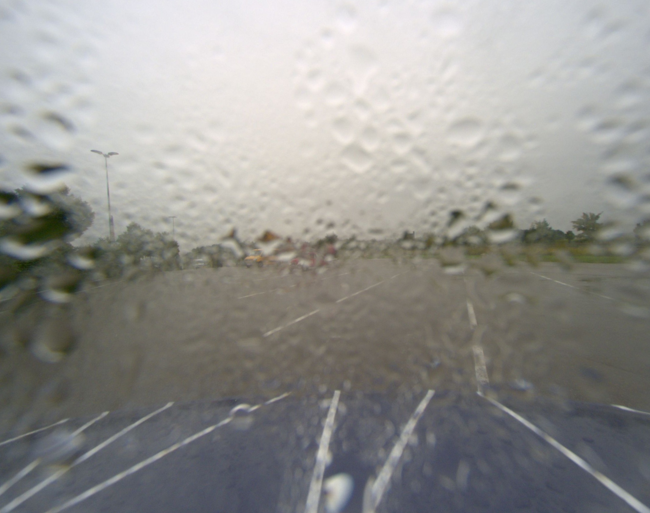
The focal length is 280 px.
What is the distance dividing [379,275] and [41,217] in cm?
1829

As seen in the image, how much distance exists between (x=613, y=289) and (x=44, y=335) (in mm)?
16624

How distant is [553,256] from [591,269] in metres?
7.60

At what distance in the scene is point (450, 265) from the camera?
74.4 feet

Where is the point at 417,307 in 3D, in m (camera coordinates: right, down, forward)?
(2.62, 1.43, 7.69)

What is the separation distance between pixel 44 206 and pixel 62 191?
5.94 ft

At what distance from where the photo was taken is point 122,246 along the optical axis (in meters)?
25.8

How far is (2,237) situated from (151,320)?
1077cm

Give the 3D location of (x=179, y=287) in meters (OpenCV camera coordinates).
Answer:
(-7.29, 1.54, 14.52)

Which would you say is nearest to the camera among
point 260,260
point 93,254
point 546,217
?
point 93,254

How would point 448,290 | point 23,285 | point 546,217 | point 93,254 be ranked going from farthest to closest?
point 546,217 → point 93,254 → point 23,285 → point 448,290

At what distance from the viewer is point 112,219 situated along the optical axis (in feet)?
80.8

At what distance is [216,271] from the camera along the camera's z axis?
26.2 metres

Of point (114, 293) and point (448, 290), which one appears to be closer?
point (448, 290)

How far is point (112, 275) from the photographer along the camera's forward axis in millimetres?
21808

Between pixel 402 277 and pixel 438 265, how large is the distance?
969 centimetres

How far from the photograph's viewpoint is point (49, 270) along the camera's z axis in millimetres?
14530

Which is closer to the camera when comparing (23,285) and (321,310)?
(321,310)

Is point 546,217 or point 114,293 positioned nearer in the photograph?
point 114,293

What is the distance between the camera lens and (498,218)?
180 feet

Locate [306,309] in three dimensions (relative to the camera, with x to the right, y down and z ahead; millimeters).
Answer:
(-478, 1513, 8101)

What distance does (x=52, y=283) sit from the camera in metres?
14.7

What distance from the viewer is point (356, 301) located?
28.6 feet
